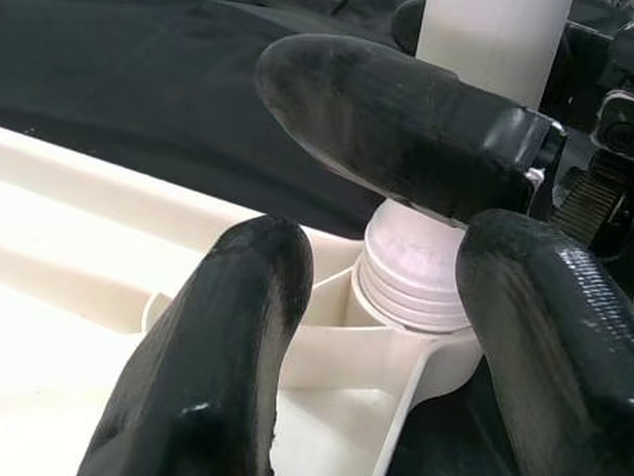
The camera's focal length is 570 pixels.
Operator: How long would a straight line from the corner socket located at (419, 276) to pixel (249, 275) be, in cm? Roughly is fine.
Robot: About 11 centimeters, straight-line.
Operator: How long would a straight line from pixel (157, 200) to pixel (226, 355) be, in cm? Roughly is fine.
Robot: About 18 centimeters, straight-line.
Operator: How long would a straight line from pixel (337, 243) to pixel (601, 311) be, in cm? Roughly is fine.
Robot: About 15 centimeters, straight-line.
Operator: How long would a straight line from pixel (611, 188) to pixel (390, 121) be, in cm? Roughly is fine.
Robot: About 6 centimeters, straight-line.
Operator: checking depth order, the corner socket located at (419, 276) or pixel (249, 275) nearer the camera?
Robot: It's pixel (249, 275).
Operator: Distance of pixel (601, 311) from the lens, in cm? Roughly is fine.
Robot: Around 6 centimeters.
